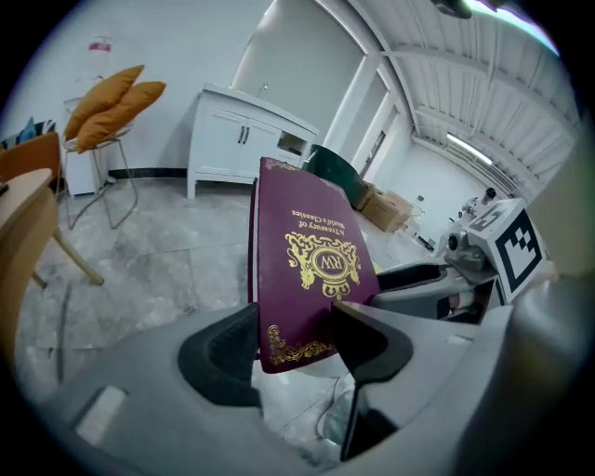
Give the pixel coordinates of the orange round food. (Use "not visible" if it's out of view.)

not visible

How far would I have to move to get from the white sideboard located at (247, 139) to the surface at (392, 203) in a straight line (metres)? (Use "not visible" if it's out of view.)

2.422 m

